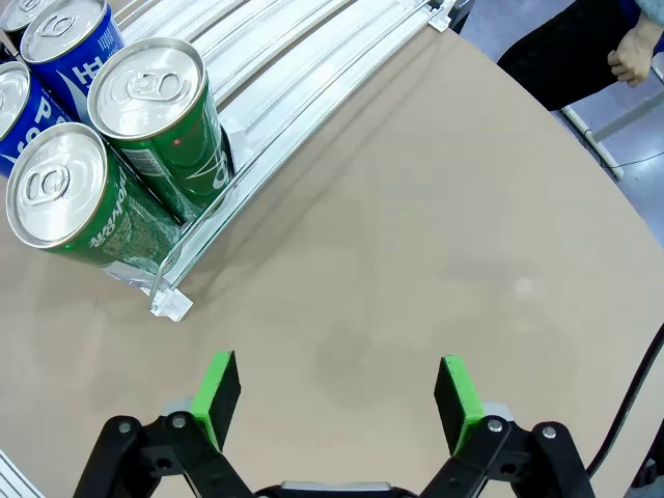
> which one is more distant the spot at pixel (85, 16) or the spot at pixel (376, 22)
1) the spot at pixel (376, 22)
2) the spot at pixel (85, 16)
1) the spot at pixel (376, 22)
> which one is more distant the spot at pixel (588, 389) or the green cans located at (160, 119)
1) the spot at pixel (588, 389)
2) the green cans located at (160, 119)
1) the spot at pixel (588, 389)
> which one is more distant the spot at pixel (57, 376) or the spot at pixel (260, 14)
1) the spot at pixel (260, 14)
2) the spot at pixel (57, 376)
1) the spot at pixel (260, 14)
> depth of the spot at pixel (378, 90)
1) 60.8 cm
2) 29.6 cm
2) 29.6 cm
